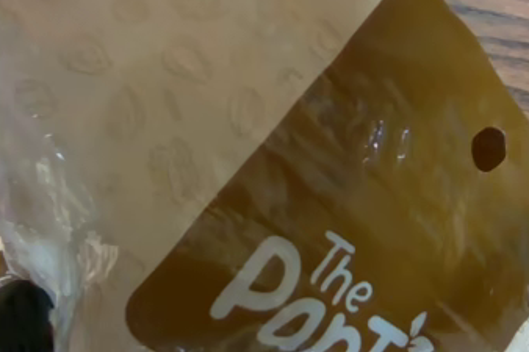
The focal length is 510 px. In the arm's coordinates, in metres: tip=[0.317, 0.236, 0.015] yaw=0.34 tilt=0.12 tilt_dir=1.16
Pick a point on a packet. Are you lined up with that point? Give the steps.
Packet: at (249, 160)
Going straight down, the gripper lands at: (312, 310)
Error right in the picture ~ -0.010 m
Error up in the picture ~ 0.032 m
Picture right, in the arm's axes = (cos(yaw), sin(yaw)) = (cos(0.34), sin(0.34)) = (0.943, 0.333)
Picture up, in the arm's axes = (-sin(yaw), cos(yaw)) = (-0.333, 0.943)
Move = error right * picture right + error up * picture up = -0.010 * (0.943, 0.333) + 0.032 * (-0.333, 0.943) = (-0.020, 0.027) m
Goal = tip + move = (0.317, 0.236) + (-0.020, 0.027) = (0.297, 0.263) m
Length of the move = sqrt((-0.020)**2 + 0.027**2) = 0.034 m
Lined up (within 0.02 m)? 0.034 >= 0.02, so no
